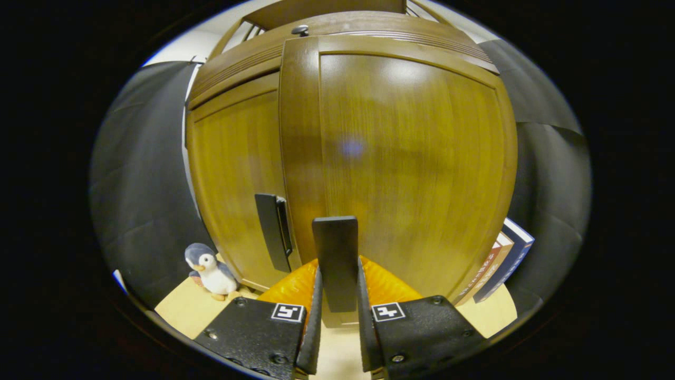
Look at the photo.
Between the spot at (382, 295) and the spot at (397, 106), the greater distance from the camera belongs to the spot at (397, 106).
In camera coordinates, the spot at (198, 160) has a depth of 0.223 m.
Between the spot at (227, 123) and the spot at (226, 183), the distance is 0.108 m.
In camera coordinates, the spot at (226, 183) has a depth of 0.230 m.
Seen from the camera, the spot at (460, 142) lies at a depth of 0.129 m.
